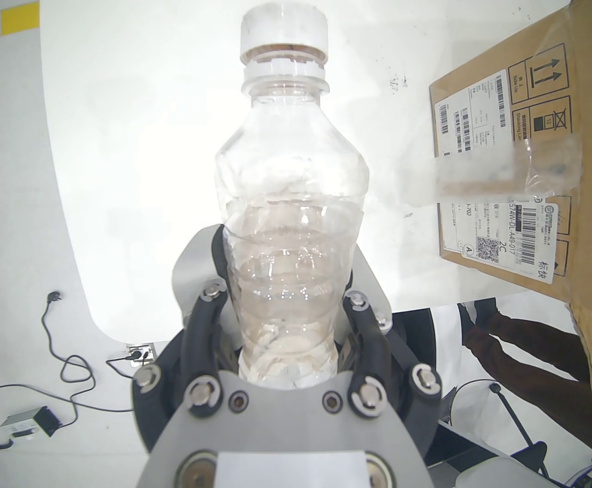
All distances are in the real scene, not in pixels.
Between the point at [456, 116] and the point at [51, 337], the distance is 1.473 meters.
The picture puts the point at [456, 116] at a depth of 0.246 meters.
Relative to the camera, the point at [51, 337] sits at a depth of 0.871 meters.
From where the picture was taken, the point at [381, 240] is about 0.306 meters away.
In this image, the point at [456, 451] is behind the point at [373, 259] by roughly 0.230 meters.
